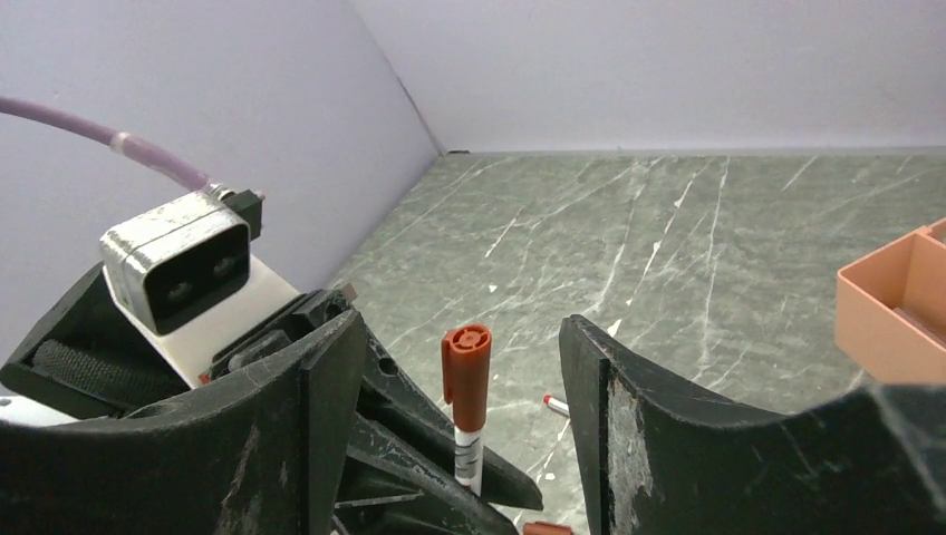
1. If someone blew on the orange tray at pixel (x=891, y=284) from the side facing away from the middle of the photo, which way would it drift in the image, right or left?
left
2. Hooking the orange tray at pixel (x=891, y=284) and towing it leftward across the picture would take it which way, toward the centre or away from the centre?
toward the centre
